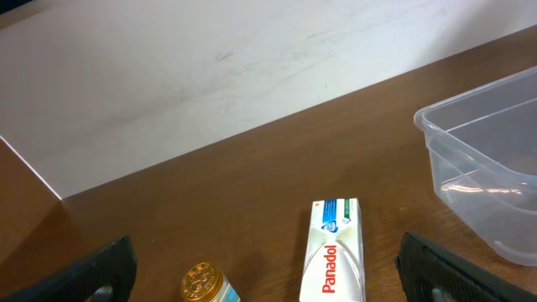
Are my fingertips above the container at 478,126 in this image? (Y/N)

N.

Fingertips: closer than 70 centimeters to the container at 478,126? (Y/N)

Y.

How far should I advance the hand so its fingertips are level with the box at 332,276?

92 millimeters.

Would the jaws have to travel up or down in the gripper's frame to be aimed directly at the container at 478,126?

Down.

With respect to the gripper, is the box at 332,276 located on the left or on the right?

Right.

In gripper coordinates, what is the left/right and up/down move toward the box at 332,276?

56 millimeters to the right / 127 millimeters down.

